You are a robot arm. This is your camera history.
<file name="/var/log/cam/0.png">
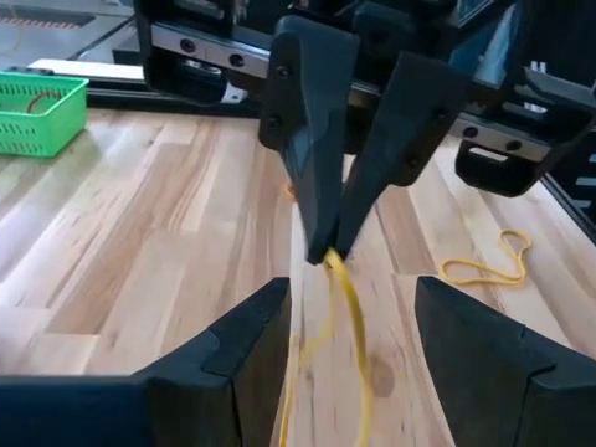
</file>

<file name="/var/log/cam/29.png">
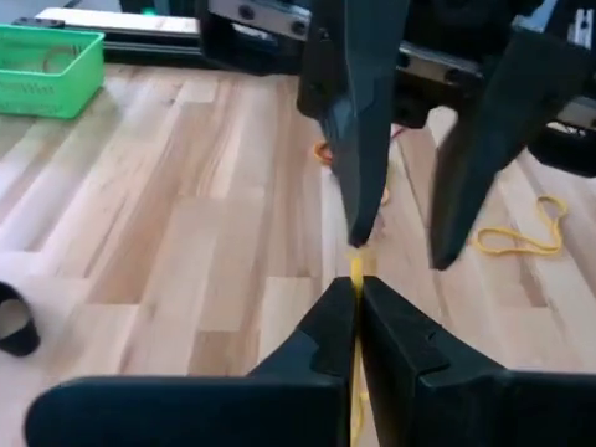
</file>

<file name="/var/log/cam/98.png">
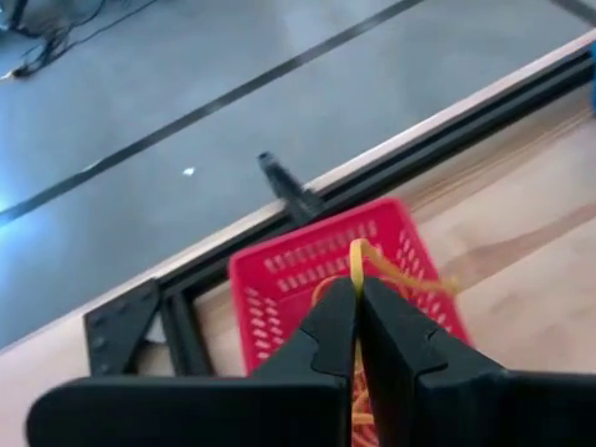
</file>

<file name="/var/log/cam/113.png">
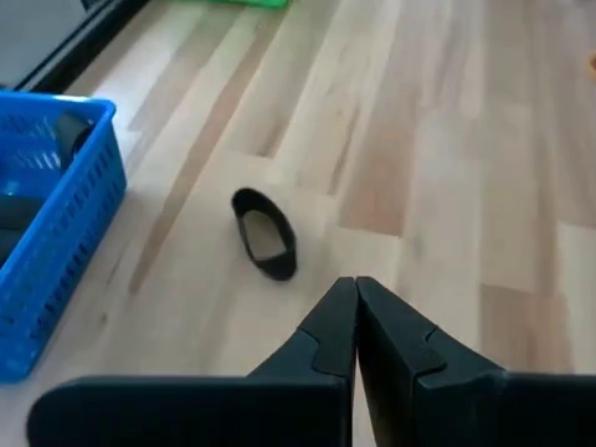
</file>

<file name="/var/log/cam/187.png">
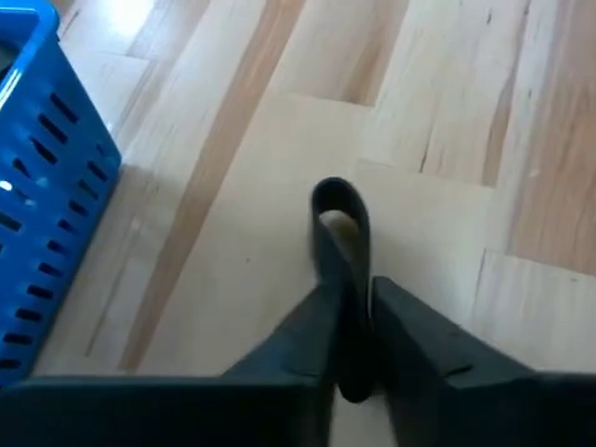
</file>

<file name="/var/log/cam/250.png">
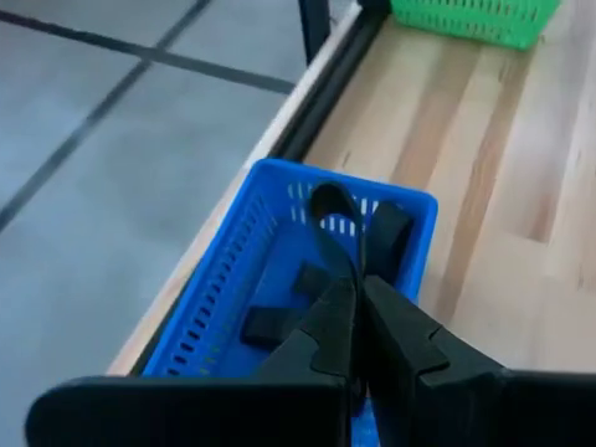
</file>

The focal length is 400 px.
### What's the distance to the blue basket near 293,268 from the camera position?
26.8 cm

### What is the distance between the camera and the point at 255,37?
184.7 cm

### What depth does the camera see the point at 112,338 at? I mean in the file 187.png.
13.0 cm

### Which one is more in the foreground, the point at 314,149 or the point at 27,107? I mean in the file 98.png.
the point at 314,149

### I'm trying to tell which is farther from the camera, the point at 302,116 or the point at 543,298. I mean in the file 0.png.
the point at 543,298

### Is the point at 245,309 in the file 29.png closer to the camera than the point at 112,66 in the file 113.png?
yep

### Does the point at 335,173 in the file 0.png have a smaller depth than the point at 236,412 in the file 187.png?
nope

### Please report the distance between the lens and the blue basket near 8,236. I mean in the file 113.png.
21.9 cm

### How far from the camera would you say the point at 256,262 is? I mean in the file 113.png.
20.9 cm

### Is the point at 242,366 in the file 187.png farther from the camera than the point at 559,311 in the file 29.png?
nope

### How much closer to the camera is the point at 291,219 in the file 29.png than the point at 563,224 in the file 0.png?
6.2 cm

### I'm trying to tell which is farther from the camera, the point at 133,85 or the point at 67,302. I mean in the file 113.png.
the point at 133,85

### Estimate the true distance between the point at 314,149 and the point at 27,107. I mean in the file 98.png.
165.9 cm

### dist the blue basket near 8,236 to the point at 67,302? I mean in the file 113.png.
4.6 cm

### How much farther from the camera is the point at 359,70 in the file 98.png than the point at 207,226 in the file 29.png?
129.6 cm

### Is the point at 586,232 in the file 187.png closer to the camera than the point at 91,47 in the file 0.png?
yep

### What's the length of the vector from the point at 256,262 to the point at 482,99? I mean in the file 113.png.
21.2 cm

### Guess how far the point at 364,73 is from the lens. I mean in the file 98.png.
163.0 cm

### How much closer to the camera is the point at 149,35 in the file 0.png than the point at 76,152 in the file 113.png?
6.0 cm

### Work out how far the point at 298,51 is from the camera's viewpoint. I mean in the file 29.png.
17.5 cm

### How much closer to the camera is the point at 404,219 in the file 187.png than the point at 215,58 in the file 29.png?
4.6 cm

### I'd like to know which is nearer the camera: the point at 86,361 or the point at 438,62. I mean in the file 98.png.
the point at 86,361

